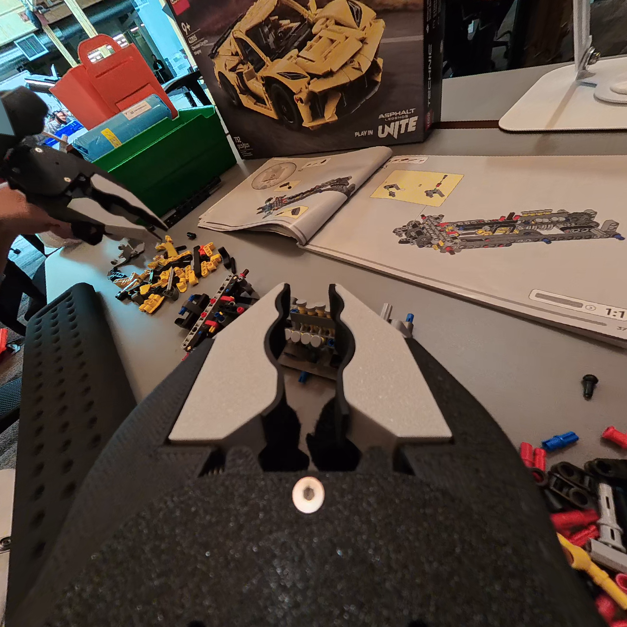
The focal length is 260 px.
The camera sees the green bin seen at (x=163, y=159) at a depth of 48 centimetres.
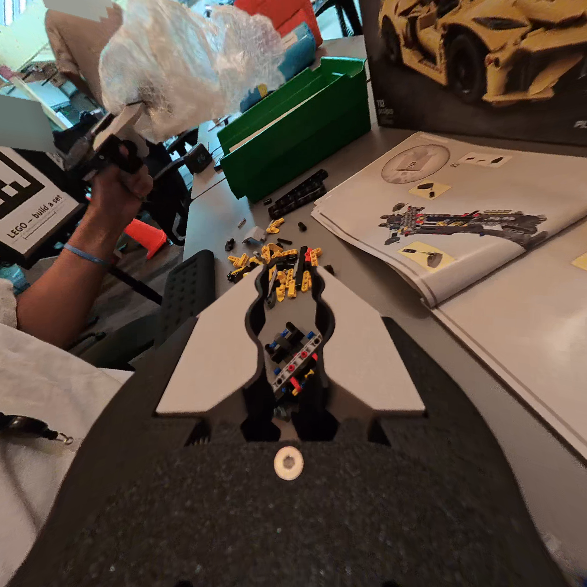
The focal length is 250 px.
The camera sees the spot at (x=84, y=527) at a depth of 4 centimetres.
